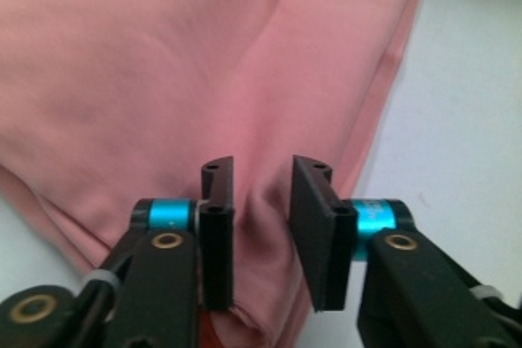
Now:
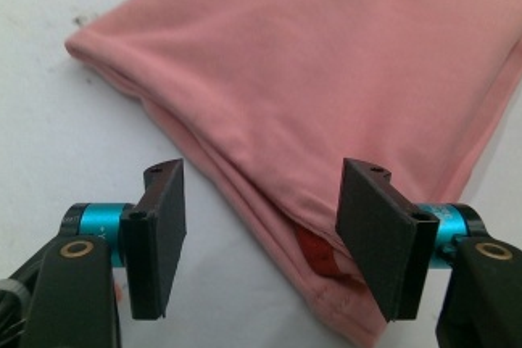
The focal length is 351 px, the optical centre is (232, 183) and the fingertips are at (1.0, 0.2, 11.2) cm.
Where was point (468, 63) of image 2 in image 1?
[339, 79]
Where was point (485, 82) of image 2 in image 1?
[358, 100]
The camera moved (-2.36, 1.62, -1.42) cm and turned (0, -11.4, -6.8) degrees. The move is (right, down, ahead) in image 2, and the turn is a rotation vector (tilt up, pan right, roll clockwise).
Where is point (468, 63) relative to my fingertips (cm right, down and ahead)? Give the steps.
Same point in image 1: (339, 79)
Lens distortion: small
With the camera's turn undone = (339, 79) rotated by (0, 11.4, 6.8) degrees = (434, 89)
Shift in x = 434 - 468 = -34 px
Pixels from centre = 434 - 232 = 202 px
Depth = (focal length · move right - pixels from centre · move ahead) / shift = (351 · (-2.36) - 202 · (-1.42)) / (-34) = (-828.36 - (-286.84)) / (-34) = -541.52 / (-34) = 15.9 cm
Right of the camera = (x - centre x) · depth / focal length = (468 - 232) · 15.9 / 351 = 10.7 cm
Down from the camera = (y - centre y) · depth / focal length = (63 - 183) · 15.9 / 351 = -5.4 cm
Offset = (right, down, depth) - fingertips = (10.7, -5.4, 15.9) - (1.0, 0.2, 11.2) = (9.7, -5.6, 4.7) cm
Between the fingers? no
